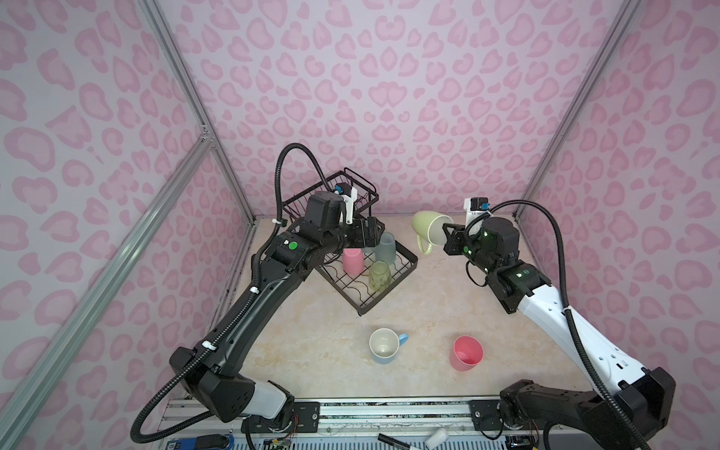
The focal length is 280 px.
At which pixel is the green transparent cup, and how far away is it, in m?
(380, 277), 0.919 m
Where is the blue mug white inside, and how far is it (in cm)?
(384, 343), 86.5 cm
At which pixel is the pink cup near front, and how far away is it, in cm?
(467, 353), 84.8 cm
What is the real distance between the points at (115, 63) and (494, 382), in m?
1.236
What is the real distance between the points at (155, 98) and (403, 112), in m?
0.703
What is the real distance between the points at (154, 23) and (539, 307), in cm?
108.7
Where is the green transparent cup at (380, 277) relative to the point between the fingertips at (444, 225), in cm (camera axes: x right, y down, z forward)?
-16.9, 16.3, 15.9
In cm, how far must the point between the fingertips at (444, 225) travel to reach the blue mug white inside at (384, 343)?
40.5
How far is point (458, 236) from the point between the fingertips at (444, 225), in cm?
10.7
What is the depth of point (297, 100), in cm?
89.8
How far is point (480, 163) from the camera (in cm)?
107.1
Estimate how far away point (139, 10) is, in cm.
67.9
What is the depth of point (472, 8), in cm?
73.0
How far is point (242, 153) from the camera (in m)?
1.026
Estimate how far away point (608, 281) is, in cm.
82.5
